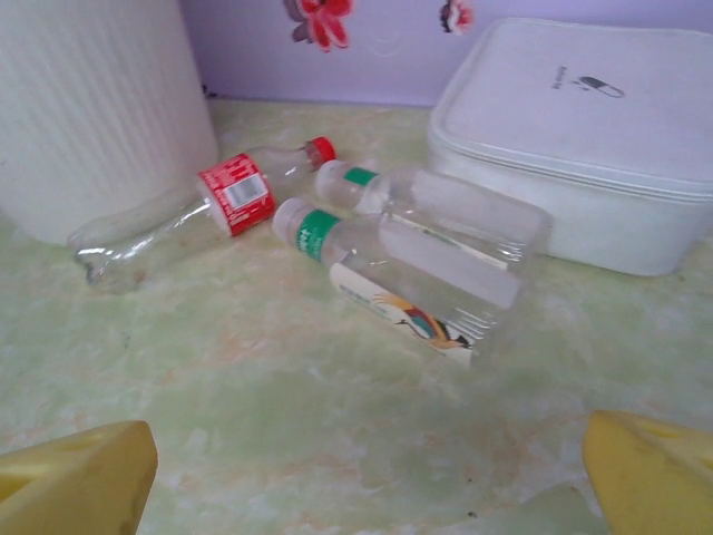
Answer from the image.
the red-label bottle near (x=217, y=200) → the white square lidded box near (x=580, y=123) length (centimetres) ... 30
deeper object, the white square lidded box near (x=580, y=123) vs the surface at (x=272, y=456) ... white square lidded box near (x=580, y=123)
camera range to the red-label bottle near (x=217, y=200) (centimetres) ... 36
closer one (the surface at (x=504, y=21), the surface at (x=312, y=247)) ... surface at (x=312, y=247)
depth reading for the surface at (x=88, y=242) (centimetres) ... 34
